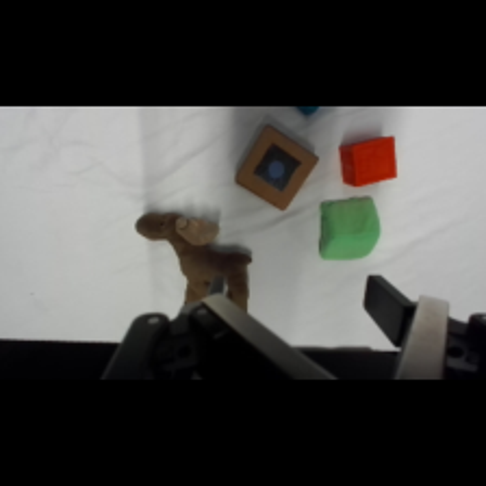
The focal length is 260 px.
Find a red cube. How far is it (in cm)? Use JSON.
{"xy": [369, 161], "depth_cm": 35.8}
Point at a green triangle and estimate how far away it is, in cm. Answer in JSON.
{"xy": [348, 228], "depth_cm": 40.2}
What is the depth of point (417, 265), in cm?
46.3
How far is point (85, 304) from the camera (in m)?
0.49
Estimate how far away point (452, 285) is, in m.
0.47
